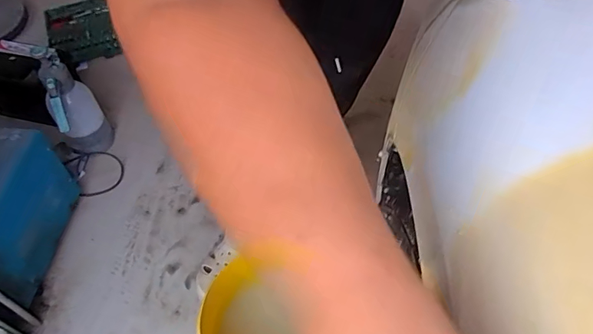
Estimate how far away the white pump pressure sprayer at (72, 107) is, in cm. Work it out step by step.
Endpoints: (47, 49), (104, 152)
True size ≈ 31.3 cm
Apparent size = sqrt((104 - 47)^2 + (152 - 49)^2) = 118 px
Focal length ≈ 440 px
Distance from the camera = focal length * true size / apparent size = 440 * 31.3 / 118 = 116.7 cm
